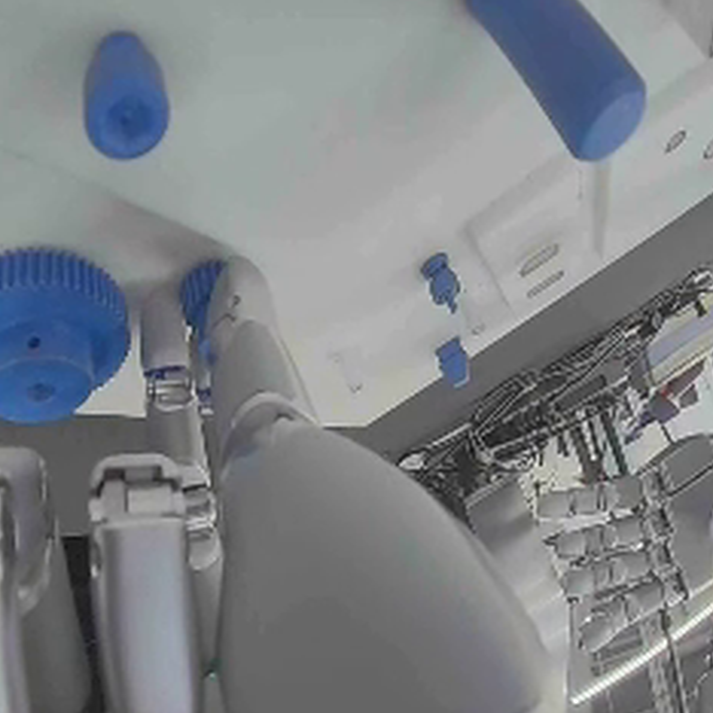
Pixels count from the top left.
In three-dimensional space, how far apart are point 568,202 and point 674,275?
(1) 0.183 meters
(2) 0.038 meters
(3) 0.084 meters
(4) 0.399 meters
=> (4)
Work out how much farther point 501,345 lies from the camera than point 56,290 does.
(1) 0.152 meters
(2) 0.276 meters
(3) 0.502 meters
=> (2)
Compare point 674,275 with point 86,312: which one is closer to the camera?
(1) point 86,312
(2) point 674,275
=> (1)
From the camera, how far is point 339,306?
(1) 0.180 meters
(2) 0.096 meters
=> (1)
